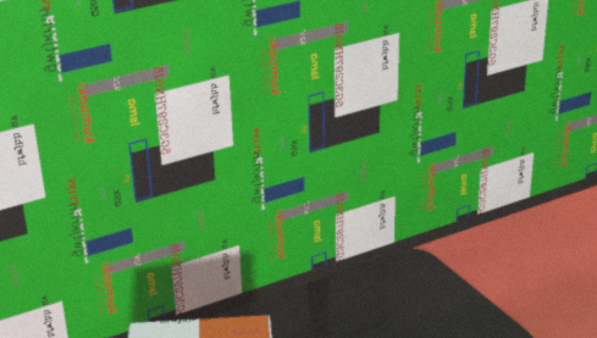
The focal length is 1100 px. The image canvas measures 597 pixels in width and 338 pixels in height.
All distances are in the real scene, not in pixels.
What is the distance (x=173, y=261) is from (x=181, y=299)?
32 millimetres

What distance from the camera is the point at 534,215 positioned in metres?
1.01

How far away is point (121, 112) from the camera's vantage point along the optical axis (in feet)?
2.15

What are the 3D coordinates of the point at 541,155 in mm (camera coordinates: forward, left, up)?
(852, -185, 10)

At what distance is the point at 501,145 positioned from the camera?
32.51 inches

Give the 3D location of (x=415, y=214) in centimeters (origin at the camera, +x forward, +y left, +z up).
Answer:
(81.2, -8.6, -3.3)

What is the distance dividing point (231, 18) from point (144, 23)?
0.185ft

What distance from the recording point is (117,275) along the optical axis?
0.70m

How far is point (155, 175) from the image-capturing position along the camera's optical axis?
0.69 m

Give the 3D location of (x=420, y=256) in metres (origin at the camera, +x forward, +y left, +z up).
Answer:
(0.934, -0.103, -0.074)

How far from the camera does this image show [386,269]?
835 mm

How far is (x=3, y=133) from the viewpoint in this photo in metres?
0.62

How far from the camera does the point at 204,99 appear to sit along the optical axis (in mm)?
680

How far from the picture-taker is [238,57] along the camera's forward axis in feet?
2.23
